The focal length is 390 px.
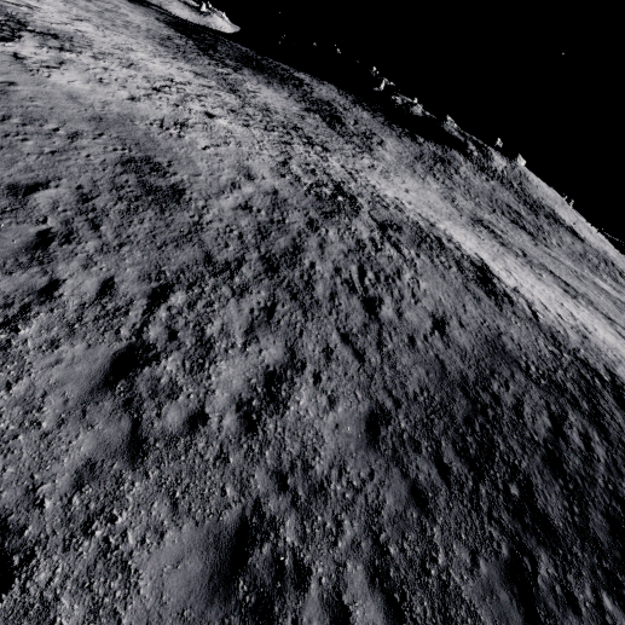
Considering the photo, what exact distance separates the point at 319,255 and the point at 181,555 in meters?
10.6

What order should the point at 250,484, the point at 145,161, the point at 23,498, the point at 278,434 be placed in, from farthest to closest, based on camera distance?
the point at 145,161
the point at 278,434
the point at 250,484
the point at 23,498

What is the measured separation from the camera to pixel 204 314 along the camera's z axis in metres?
10.0

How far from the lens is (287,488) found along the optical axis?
7.65 metres

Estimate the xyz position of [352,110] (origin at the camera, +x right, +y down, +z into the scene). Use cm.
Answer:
(699, -3511, 6468)

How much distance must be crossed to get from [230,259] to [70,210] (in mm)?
4454

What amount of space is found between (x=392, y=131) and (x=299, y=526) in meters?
70.2

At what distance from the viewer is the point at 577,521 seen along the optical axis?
973cm

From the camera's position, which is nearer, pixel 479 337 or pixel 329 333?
pixel 329 333

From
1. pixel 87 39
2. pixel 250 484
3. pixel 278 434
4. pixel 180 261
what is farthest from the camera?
pixel 87 39

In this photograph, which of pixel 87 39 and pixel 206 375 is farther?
pixel 87 39

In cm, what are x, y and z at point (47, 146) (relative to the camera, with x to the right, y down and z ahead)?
(-838, -529, 1226)

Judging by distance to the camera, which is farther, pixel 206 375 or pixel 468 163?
pixel 468 163

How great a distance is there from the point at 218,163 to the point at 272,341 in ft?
34.7

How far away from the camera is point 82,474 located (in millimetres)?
6520

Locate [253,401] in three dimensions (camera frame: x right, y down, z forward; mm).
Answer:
(-1294, 1948, 8763)

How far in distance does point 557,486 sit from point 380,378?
213 inches

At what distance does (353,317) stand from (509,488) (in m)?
6.25

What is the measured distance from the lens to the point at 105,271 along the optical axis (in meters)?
9.70

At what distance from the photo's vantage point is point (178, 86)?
2503 centimetres

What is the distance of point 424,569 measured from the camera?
750 centimetres

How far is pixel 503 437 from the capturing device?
11.1m

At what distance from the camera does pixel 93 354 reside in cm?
803
